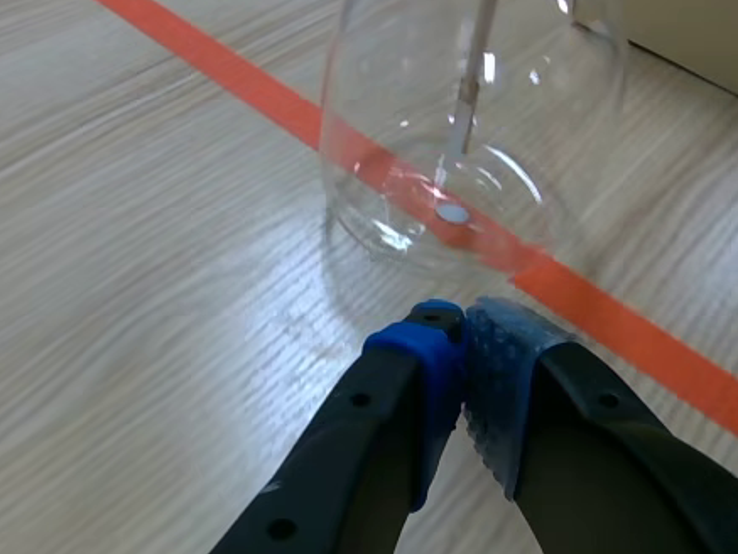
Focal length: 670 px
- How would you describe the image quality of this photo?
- Slightly soft and grainy
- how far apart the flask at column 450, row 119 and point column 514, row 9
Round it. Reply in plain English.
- Just about 3 cm.
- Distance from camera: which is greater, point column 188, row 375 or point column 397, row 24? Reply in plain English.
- That's point column 188, row 375.
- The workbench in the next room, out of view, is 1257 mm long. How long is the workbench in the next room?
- The workbench in the next room is 1257 mm long.
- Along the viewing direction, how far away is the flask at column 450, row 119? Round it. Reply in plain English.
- I'd say 18 cm.
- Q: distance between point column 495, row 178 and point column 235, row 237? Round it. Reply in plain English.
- approx 9 cm
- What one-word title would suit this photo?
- Transparency
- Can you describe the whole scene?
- A black gripper with blue-covered fingertips points toward a clear, rounded container on a light wood-grain surface. A strip of red-orange tape runs diagonally across the surface and can be seen through the container. Part of a beige object shows in the top right corner.
